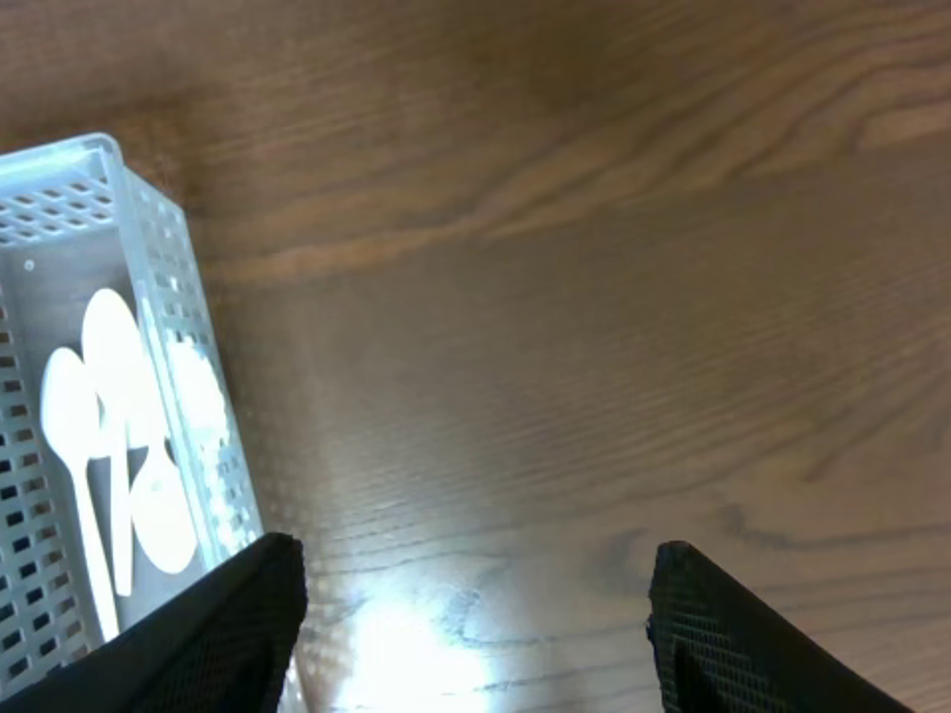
> how far left or right do the fingers have to go to be in line with the white spoon located at (68, 399)
Measure in cm. Tell me briefly.
Looks like 22.3 cm left.
> How far forward of the tool tip is the white spoon located at (68, 399), along the tool axis in cm? Tell me briefly.
Something like 23.3 cm.
